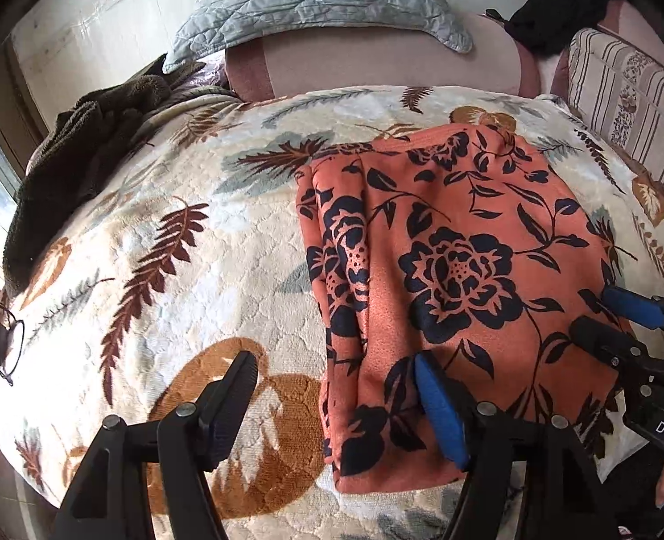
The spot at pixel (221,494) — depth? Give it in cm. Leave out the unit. 11
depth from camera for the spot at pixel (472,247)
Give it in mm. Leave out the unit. 145
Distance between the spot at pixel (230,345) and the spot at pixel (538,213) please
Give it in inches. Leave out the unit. 10
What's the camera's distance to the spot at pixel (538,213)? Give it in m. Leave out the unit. 0.16
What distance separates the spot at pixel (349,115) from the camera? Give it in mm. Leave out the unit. 368
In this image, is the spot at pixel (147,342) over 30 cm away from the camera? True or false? False
